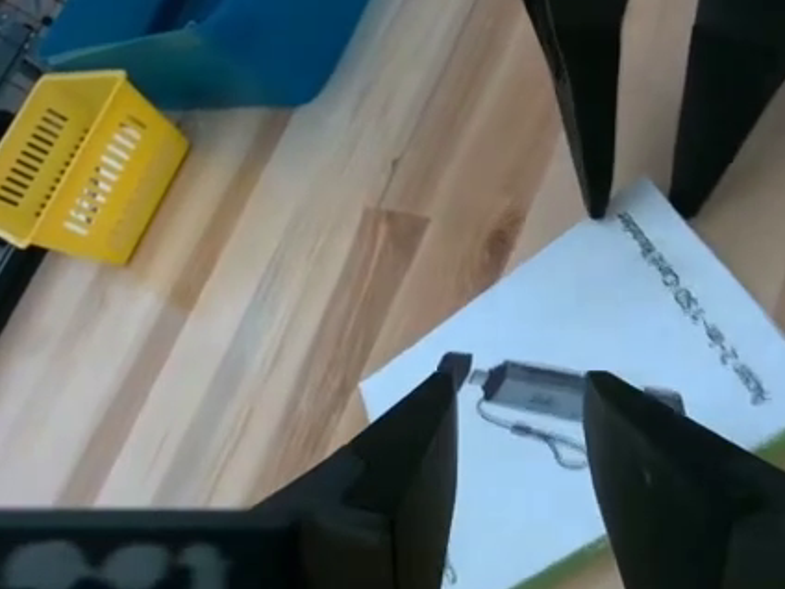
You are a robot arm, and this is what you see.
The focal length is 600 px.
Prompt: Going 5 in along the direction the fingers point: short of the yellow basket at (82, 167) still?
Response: Yes.

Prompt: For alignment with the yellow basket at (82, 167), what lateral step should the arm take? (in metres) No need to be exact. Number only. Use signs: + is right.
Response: -0.23

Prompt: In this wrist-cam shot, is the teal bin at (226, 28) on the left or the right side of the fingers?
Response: left

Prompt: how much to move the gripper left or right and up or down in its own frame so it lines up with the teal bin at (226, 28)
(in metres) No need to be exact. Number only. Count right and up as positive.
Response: [-0.13, 0.08]

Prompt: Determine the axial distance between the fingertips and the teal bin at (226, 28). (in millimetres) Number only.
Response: 208

